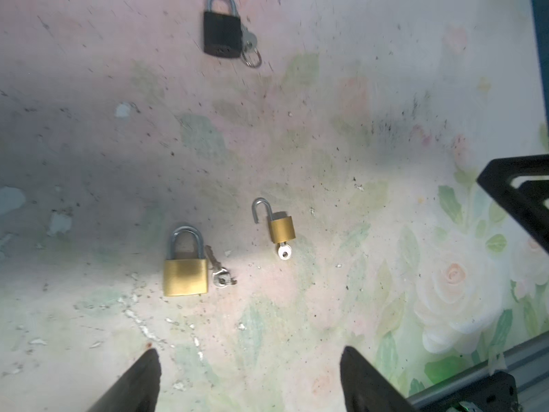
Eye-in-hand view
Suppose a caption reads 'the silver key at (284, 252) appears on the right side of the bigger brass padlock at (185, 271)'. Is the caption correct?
yes
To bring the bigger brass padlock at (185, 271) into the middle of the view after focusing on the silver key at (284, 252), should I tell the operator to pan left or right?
left
